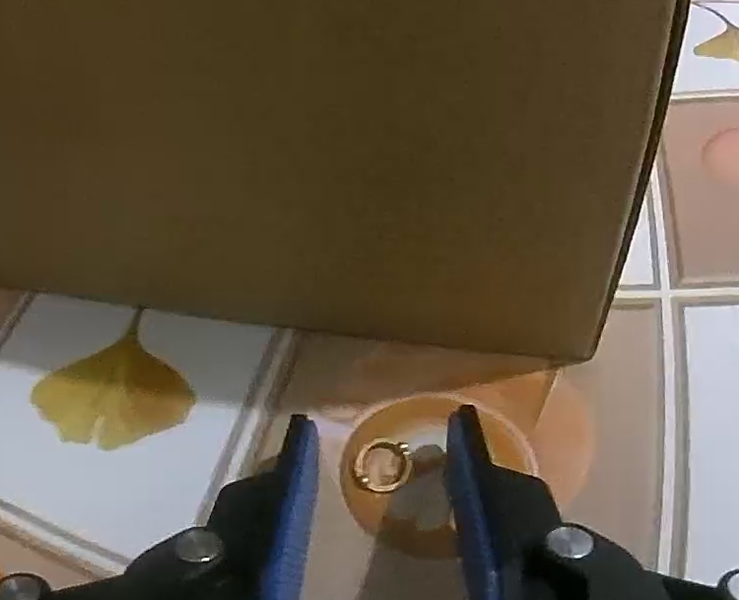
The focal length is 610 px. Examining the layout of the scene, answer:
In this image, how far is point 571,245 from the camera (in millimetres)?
109

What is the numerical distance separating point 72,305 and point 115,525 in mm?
77

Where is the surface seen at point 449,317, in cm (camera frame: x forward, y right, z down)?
(13.6, 1.8, 0.4)

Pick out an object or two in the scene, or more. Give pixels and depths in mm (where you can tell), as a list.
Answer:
- box (237, 77): 92 mm
- small gold ring (358, 468)

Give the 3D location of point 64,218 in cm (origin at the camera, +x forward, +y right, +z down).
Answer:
(13.8, -7.7, -2.0)

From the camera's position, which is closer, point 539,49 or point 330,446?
point 539,49

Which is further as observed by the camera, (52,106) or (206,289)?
(206,289)

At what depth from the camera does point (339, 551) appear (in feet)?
0.394

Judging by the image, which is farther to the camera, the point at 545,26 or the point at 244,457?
the point at 244,457

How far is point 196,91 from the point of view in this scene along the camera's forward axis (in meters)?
0.096

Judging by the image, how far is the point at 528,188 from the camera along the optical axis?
100 mm

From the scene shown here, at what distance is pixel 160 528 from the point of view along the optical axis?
0.127 meters

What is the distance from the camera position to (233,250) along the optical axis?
0.133m

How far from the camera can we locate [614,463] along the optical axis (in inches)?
4.78

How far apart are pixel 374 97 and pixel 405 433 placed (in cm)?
7.8

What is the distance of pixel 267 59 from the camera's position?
3.47 inches

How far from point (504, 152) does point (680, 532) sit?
0.276 feet

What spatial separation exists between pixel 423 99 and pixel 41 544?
133mm
